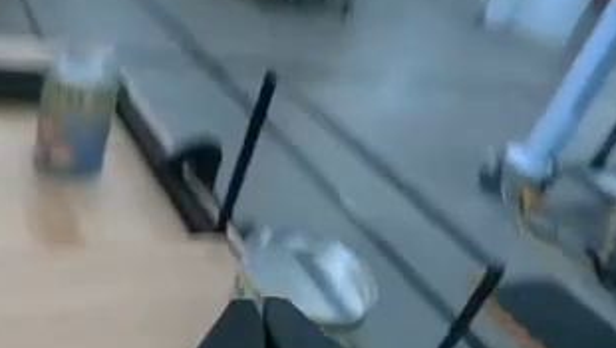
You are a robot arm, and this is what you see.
Estimate the camera's range to point column 471, row 235.
1. 5.0m 2. 1.6m 3. 2.8m
-> 3
Let me know the depth of point column 189, row 181.
1. 0.3m 2. 0.6m
-> 2
What's the as-the-crow-flies distance from point column 189, row 181 to point column 287, row 201?
1. 2.0m 2. 0.6m 3. 1.3m 4. 0.9m
-> 1
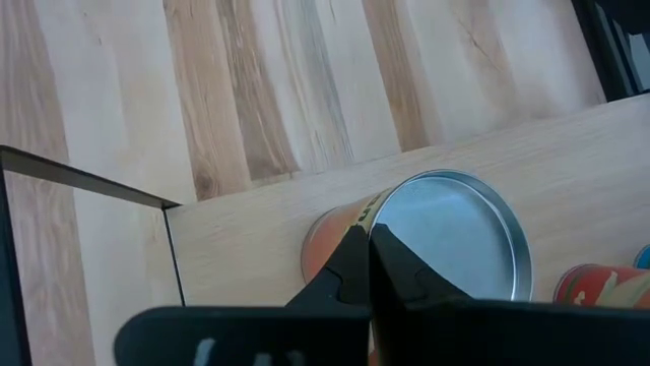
What's the as-the-crow-flies distance from point column 484, row 104 to point column 57, row 156?
1. 1.0m 2. 0.3m 3. 0.2m 4. 0.6m
-> 2
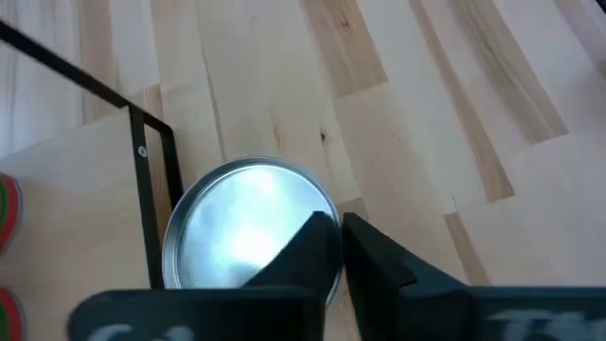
What's the as-the-crow-flies distance from point column 203, row 48 to point column 39, row 278? A rough figure will do.
-> 0.2m
